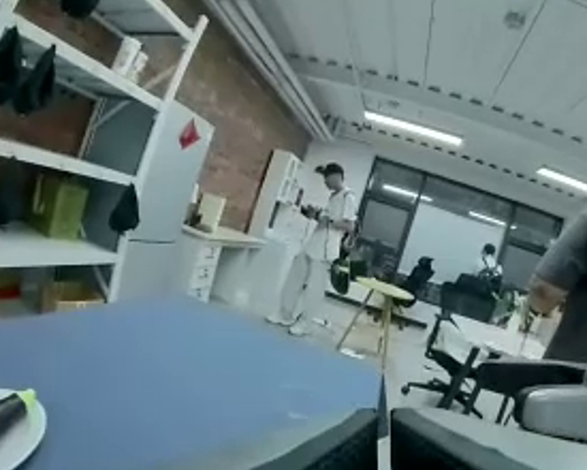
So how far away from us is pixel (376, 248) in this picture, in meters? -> 4.36
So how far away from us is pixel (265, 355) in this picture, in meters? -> 0.66
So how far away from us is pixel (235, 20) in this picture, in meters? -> 2.43
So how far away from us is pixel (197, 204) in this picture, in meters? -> 3.20
